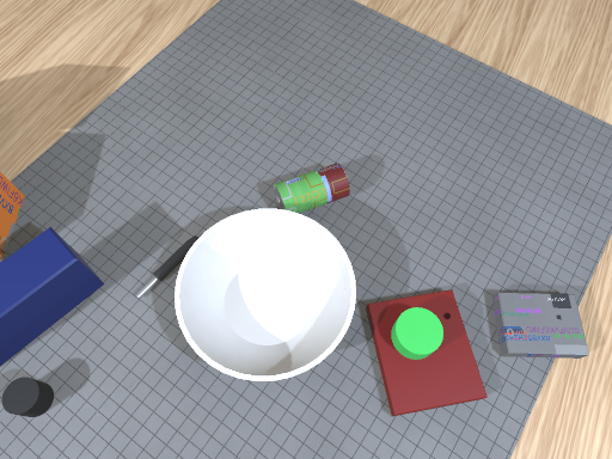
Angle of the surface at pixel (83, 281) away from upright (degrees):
0
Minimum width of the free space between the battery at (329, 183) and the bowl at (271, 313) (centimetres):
1.1
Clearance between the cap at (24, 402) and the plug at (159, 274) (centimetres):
7.3
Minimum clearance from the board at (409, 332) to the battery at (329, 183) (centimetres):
7.9
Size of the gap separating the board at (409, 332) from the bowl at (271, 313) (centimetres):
1.9
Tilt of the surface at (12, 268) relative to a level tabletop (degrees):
0
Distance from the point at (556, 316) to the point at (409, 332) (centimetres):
10.3
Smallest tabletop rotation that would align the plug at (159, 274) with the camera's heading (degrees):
36
